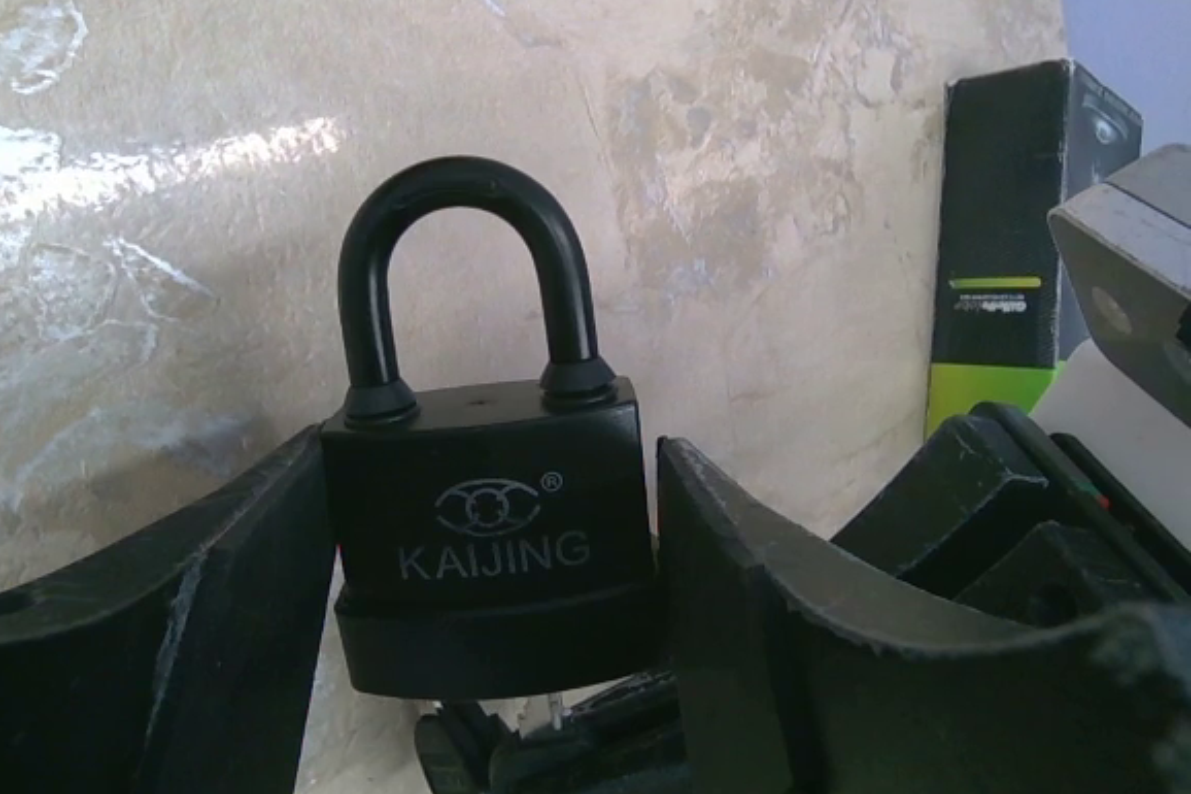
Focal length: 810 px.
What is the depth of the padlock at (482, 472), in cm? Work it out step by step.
Physical size: about 8.5 cm
Opposite edges: (445, 160), (509, 696)
Size in the image = sqrt((509 - 445)^2 + (696 - 160)^2) = 540 px
Depth = focal length * physical size / size in the image = 810 * 8.5 / 540 = 12.8 cm
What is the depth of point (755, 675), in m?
0.084
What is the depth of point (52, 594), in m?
0.077
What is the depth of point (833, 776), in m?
0.064
